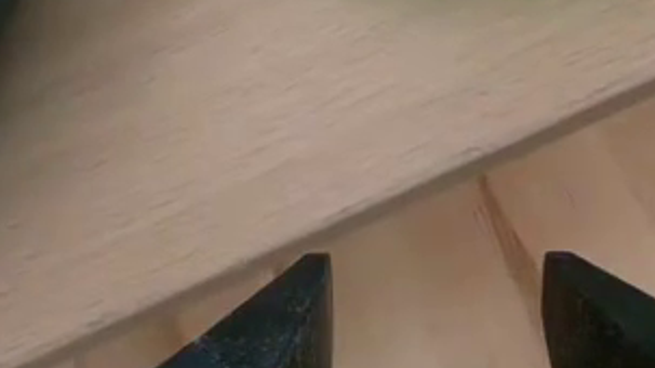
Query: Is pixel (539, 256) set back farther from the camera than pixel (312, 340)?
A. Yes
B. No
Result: A
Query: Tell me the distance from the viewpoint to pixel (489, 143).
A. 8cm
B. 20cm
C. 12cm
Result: C
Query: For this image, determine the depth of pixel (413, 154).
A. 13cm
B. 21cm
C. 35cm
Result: A
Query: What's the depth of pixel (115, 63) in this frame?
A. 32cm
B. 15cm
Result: B
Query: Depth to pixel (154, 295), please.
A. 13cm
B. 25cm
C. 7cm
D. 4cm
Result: A
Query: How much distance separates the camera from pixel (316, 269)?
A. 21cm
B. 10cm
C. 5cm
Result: B
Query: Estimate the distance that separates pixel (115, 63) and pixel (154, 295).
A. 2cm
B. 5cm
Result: B
